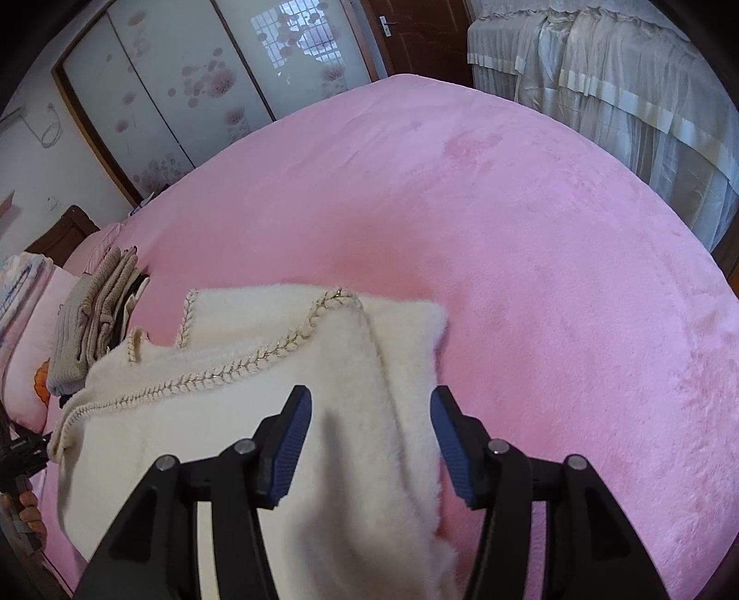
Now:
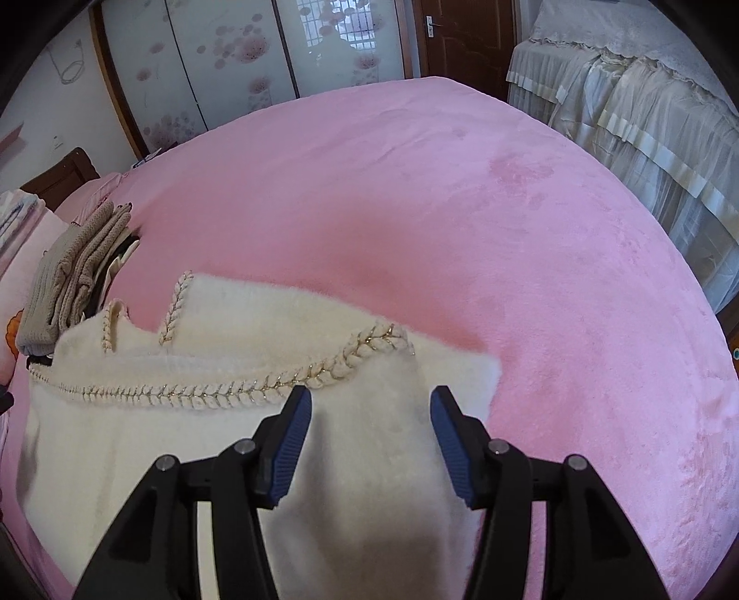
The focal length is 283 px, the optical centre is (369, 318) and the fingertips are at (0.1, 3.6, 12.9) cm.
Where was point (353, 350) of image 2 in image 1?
[314, 313]
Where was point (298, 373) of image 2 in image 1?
[279, 342]
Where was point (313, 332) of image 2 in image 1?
[294, 313]
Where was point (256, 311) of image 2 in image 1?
[251, 307]
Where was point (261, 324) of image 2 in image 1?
[256, 316]
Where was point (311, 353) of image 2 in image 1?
[290, 325]
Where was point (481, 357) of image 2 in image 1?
[424, 303]
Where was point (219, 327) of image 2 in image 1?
[223, 326]
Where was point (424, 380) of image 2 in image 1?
[375, 328]
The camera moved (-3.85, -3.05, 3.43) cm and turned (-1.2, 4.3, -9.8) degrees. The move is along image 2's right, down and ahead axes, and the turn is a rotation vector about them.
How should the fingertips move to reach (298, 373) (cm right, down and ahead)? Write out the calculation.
Same point in image 1: (279, 342)
Lens distortion: small
Without the rotation = (279, 342) rotated by (1.2, -4.3, 9.8) degrees = (253, 319)
Disparity in y = 319 − 373 = -54 px
Pixels from centre = 319 − 318 = 1 px
Depth = (focal length × move down − pixels from centre × move ahead) ÷ disparity = (283 × (-3.05) − 1 × 3.43) ÷ (-54) = (-863.15 − 3.43) ÷ (-54) = -866.58 ÷ (-54) = 16.0 cm
Right of the camera ≈ -4.2 cm
Down from the camera ≈ 3.2 cm
Offset = (right, down, depth) − fingertips = (-4.2, 3.2, 16.0) − (0.1, 3.6, 12.9) = (-4.3, -0.4, 3.1) cm
If I closed now, would that point be between the fingertips? no
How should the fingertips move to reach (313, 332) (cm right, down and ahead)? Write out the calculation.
Same point in image 1: (294, 313)
Lens distortion: small
Without the rotation = (294, 313) rotated by (1.2, -4.3, 9.8) degrees = (273, 292)
Disparity in x = 273 − 313 = -40 px
Pixels from centre = 273 − 369 = -96 px
Depth = (focal length × move right − pixels from centre × move ahead) ÷ disparity = (283 × (-3.85) − (-96) × 3.43) ÷ (-40) = (-1089.55 − (-329.28)) ÷ (-40) = -760.27 ÷ (-40) = 19.0 cm
Right of the camera = (x − centre x) × depth ÷ focal length = (313 − 369) × 19.0 ÷ 283 = -3.8 cm
Down from the camera = (y − centre y) × depth ÷ focal length = (332 − 318) × 19.0 ÷ 283 = 0.9 cm
Offset = (right, down, depth) − fingertips = (-3.8, 0.9, 19.0) − (0.1, 3.6, 12.9) = (-3.9, -2.7, 6.1) cm
If I closed now, would that point be between the fingertips? no
